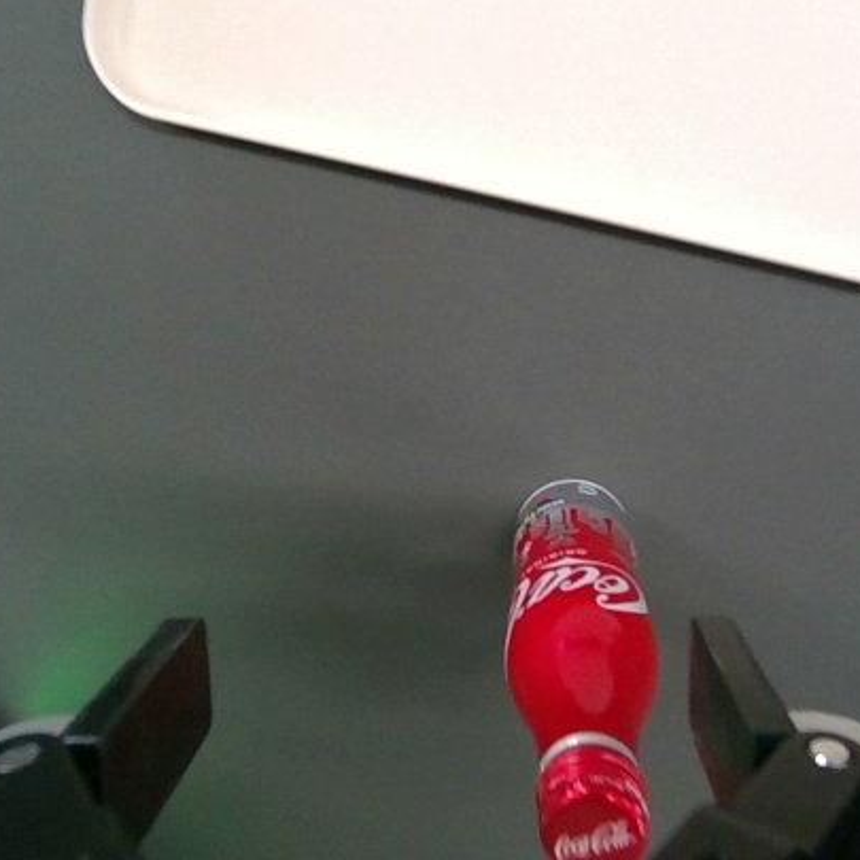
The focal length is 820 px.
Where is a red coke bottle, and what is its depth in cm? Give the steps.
Position in the image: (578, 635)
Opposite edges: (506, 669), (657, 669)
Size in pixels = 657 - 506 = 151 px
Actual size: about 4.7 cm
Distance = focal length * actual size / size in pixels = 820 * 4.7 / 151 = 25.5 cm
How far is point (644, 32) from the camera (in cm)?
32.2
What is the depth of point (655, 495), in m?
0.364
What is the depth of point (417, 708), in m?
0.391
